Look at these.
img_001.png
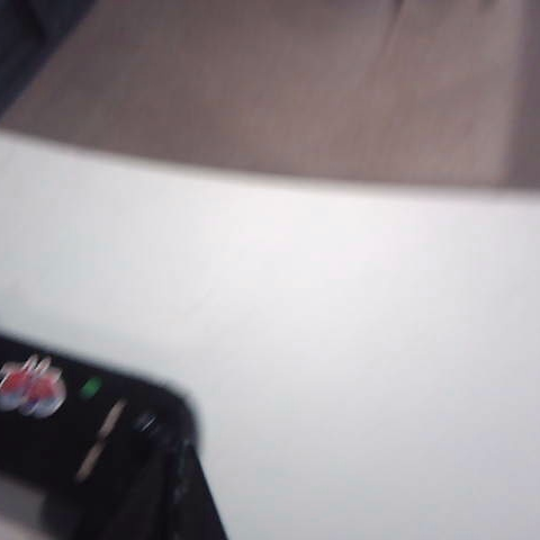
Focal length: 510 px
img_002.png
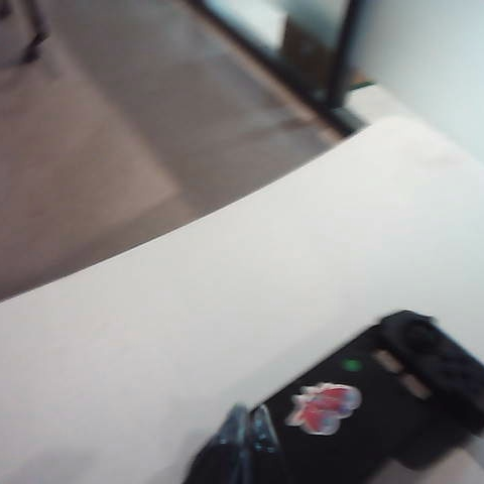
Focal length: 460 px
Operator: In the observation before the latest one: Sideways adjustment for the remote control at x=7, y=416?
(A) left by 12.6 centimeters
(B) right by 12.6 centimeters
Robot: (A)
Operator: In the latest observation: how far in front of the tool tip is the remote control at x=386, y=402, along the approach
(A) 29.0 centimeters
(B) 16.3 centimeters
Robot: (B)
